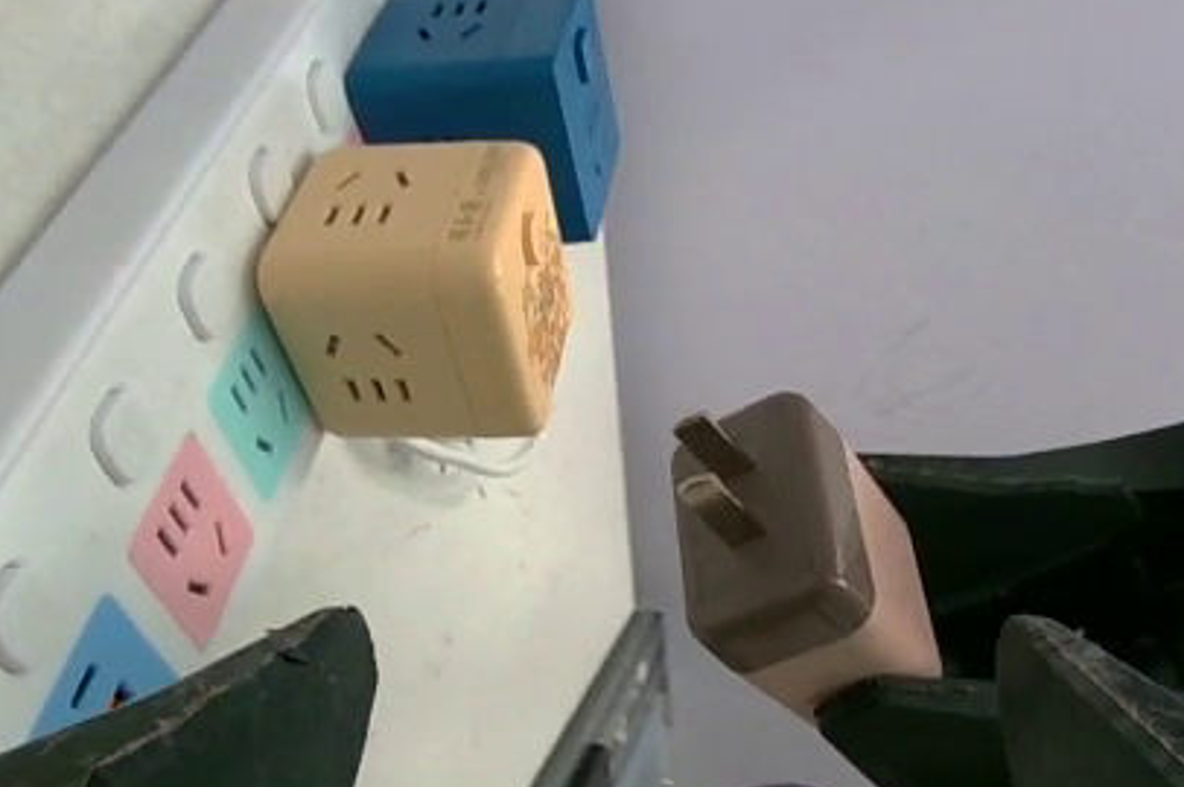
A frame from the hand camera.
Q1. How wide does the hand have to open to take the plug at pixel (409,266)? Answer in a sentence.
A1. Side to side, the width of the plug at pixel (409,266) is about 7.7 cm.

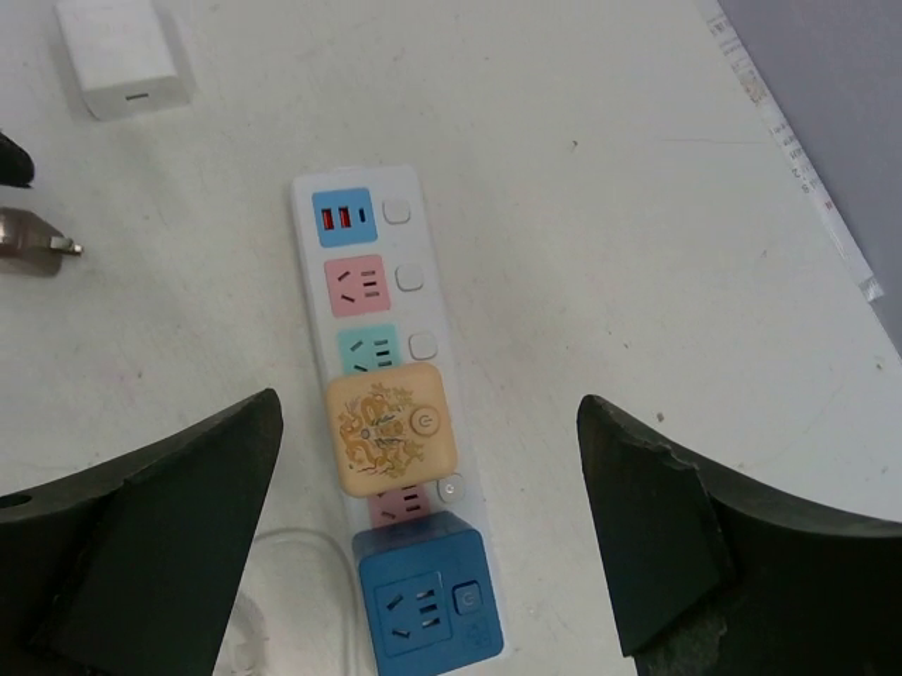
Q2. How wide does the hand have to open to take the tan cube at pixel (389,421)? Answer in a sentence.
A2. Side to side, the width of the tan cube at pixel (389,421) is about 5.4 cm.

